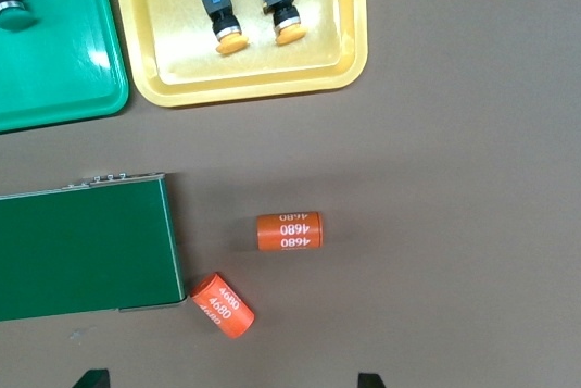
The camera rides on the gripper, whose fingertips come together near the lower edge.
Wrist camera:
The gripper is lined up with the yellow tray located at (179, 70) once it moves 87 millimeters to the left and 209 millimeters up.
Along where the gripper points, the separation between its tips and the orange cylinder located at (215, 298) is 372 millimeters.
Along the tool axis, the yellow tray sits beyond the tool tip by 359 millimeters.
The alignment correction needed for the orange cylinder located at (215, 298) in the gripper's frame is 50 millimeters to the left and 71 millimeters down.
